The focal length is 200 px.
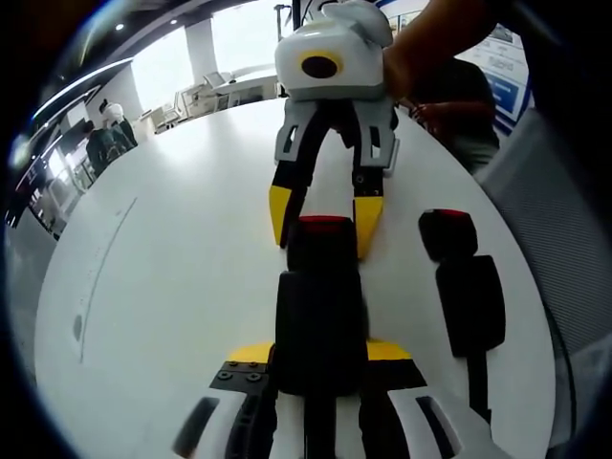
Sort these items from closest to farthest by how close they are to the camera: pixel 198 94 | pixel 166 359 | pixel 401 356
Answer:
pixel 401 356, pixel 166 359, pixel 198 94

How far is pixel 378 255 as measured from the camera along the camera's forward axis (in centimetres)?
16.5

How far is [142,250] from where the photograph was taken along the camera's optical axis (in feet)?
0.583

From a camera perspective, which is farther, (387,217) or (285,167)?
(387,217)

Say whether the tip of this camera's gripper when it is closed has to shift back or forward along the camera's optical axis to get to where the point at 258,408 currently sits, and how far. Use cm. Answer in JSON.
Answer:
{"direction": "back", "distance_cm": 6.5}

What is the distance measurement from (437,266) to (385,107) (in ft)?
0.463

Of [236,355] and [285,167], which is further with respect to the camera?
[285,167]

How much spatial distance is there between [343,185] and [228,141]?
0.827 feet

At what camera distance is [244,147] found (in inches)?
11.52

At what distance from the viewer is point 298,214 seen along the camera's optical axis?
7.01 inches

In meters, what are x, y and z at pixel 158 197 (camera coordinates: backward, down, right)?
(-0.235, -0.072, -0.239)

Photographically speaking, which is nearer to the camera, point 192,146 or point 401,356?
point 401,356

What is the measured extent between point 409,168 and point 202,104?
4.130 metres

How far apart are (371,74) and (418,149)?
8.79 inches

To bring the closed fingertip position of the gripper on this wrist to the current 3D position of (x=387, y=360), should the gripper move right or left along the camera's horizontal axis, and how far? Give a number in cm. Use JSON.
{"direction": "right", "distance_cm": 3.0}

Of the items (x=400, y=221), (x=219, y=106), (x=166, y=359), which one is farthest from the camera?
(x=219, y=106)

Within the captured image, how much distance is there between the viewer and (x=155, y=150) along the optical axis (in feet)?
1.208

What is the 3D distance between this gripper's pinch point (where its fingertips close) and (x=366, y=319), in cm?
3.9

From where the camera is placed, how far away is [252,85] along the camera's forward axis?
131.4 cm

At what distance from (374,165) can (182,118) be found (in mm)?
4112

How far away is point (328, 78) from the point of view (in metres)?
0.111

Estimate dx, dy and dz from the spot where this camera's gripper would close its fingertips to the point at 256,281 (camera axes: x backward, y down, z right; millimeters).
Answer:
(-39, -29, -50)

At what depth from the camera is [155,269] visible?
163mm

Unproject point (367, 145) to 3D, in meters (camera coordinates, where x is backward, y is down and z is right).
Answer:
(-0.133, -0.073, 0.039)

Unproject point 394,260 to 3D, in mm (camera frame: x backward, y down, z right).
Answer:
(-161, 14, 67)

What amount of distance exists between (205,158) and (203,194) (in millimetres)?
112

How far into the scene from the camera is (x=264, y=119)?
0.376m
